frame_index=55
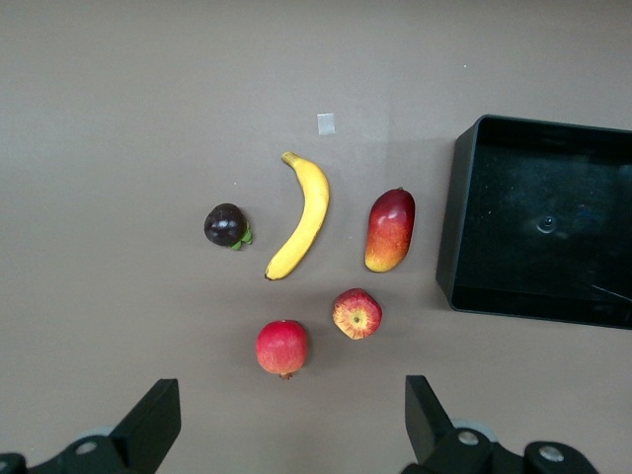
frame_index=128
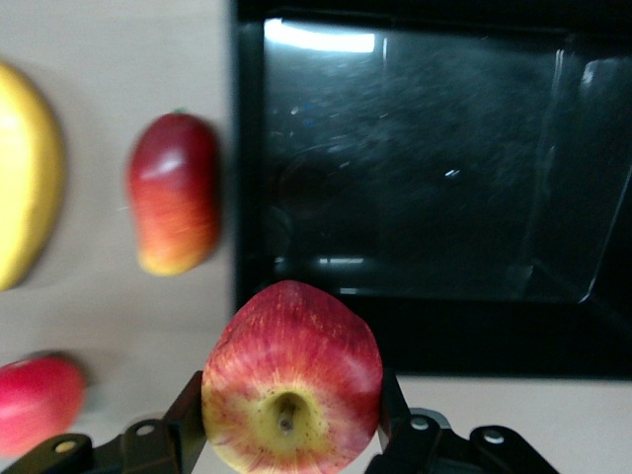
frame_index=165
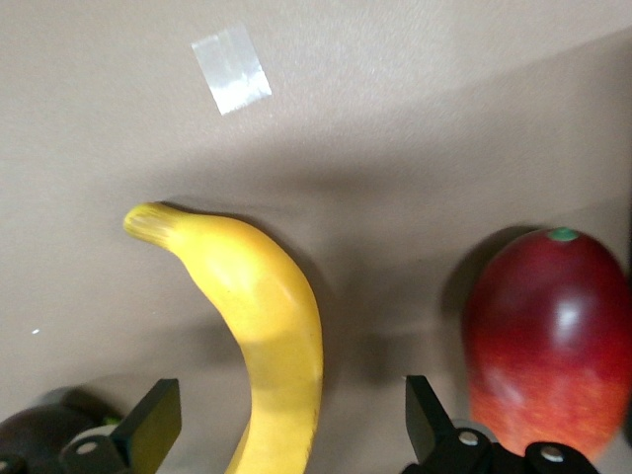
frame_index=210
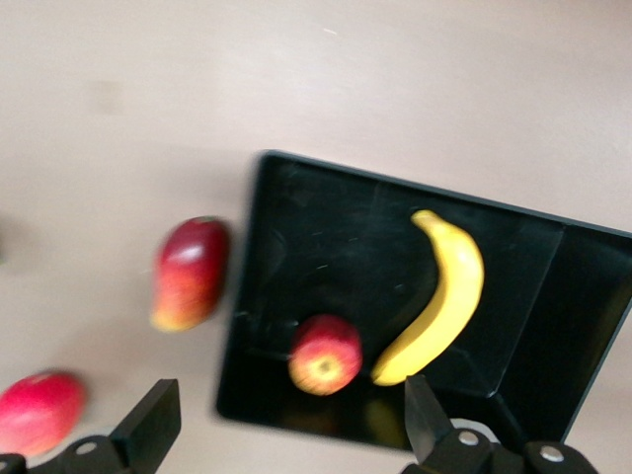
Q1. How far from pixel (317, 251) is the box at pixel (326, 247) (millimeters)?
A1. 10 mm

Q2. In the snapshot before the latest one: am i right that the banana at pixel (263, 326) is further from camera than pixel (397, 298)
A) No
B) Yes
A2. A)

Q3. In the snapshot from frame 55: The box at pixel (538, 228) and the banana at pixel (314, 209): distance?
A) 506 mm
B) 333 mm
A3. B)

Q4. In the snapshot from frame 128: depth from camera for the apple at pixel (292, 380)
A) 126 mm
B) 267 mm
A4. A)

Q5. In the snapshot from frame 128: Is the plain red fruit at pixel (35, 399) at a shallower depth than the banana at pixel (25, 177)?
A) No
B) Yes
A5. A)

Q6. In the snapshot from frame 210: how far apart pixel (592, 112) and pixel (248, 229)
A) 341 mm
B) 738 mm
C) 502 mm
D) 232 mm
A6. A)

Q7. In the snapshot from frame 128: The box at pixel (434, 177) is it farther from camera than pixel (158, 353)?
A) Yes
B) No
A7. B)

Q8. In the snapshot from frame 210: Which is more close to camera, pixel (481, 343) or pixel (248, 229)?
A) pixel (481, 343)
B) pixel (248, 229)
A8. B)

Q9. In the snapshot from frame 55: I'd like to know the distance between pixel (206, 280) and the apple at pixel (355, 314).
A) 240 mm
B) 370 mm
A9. A)

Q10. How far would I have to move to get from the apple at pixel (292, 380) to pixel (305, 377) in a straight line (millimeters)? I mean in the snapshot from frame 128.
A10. 4 mm

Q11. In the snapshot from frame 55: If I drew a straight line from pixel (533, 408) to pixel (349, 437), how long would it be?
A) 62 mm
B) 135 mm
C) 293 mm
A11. C)

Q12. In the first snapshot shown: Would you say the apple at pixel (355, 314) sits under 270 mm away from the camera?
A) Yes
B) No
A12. B)

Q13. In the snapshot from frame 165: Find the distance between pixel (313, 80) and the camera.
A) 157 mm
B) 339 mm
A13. A)

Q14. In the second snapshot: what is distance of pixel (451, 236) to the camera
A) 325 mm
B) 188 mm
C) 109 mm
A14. A)

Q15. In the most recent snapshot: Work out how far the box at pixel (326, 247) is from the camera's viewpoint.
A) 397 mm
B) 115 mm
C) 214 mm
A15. A)

